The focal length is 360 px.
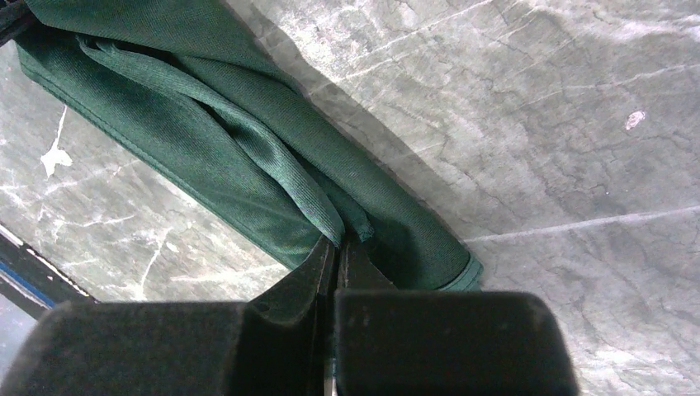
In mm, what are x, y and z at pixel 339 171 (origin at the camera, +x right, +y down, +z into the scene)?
(-6, -9, 134)

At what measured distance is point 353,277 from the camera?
9.3 cm

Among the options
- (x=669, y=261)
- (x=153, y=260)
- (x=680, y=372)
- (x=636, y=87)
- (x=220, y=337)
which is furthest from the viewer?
(x=153, y=260)

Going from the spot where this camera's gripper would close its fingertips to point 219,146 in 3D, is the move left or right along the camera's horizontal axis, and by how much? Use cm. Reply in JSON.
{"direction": "left", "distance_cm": 5.2}

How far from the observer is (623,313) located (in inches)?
5.37

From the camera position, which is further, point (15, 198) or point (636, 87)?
point (15, 198)

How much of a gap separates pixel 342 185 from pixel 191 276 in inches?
5.50

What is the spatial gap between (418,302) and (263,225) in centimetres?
14.2

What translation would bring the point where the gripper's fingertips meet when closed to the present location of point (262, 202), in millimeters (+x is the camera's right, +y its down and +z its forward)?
(-35, -16, 8)

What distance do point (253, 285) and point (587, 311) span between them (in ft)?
0.539

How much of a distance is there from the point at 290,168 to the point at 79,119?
12.7 cm

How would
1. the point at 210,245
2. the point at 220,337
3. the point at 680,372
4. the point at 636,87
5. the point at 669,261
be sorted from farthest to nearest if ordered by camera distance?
the point at 210,245
the point at 680,372
the point at 669,261
the point at 636,87
the point at 220,337

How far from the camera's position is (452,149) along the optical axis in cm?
12.5

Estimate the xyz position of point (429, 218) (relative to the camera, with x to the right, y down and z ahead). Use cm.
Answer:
(2.8, 0.8, 13.7)

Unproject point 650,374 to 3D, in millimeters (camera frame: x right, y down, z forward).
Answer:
(122, 74, 147)

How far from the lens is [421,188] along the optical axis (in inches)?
5.38

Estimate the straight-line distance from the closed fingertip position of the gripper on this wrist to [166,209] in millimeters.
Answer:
109

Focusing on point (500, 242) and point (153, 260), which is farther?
point (153, 260)

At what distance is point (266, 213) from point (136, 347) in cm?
13.3

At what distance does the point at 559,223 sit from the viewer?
4.96 inches

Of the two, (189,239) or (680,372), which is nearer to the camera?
(680,372)

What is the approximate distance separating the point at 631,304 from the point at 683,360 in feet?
0.111

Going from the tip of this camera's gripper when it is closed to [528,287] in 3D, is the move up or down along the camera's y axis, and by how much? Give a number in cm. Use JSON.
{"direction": "down", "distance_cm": 1.8}

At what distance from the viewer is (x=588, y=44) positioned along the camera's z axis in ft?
0.317

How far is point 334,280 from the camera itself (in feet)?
0.338

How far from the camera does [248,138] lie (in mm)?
143

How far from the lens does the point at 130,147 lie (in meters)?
0.174
